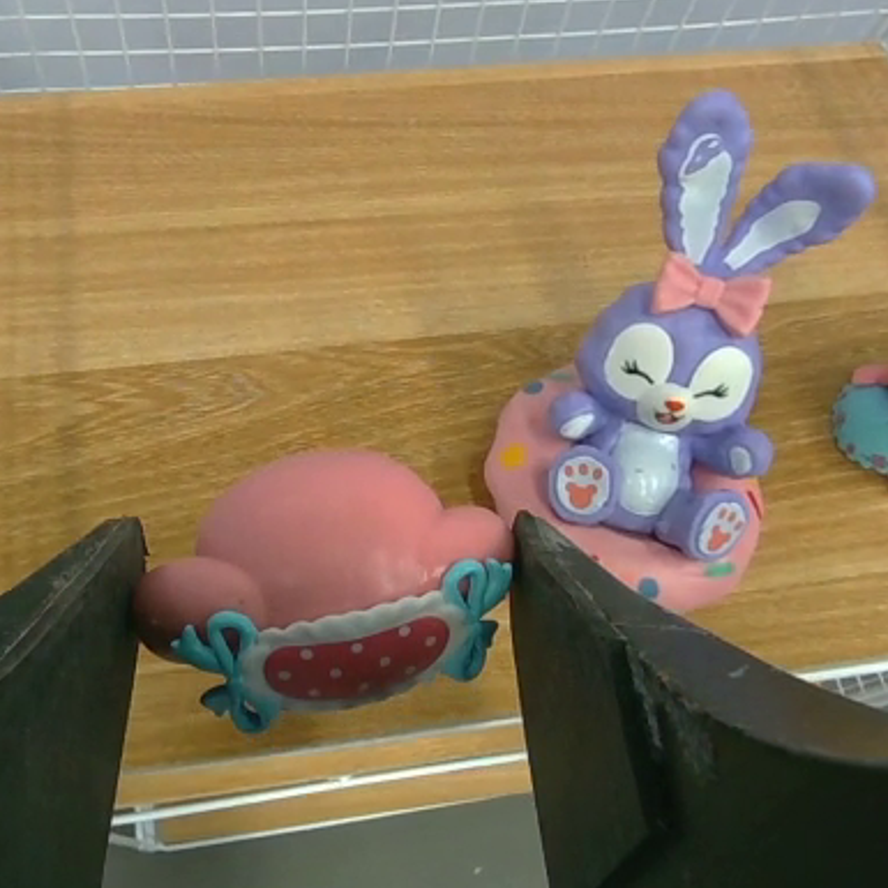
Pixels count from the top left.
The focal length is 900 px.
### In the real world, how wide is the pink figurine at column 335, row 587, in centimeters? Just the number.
3.7

